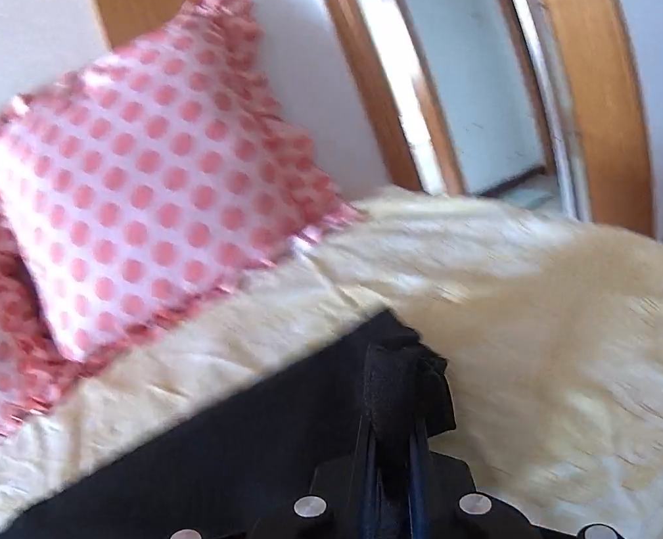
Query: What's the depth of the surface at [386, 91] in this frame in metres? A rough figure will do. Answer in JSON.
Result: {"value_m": 0.67}
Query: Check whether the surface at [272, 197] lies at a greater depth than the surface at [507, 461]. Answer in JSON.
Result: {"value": true}
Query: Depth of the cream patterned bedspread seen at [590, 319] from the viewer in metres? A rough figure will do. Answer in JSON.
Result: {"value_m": 0.18}
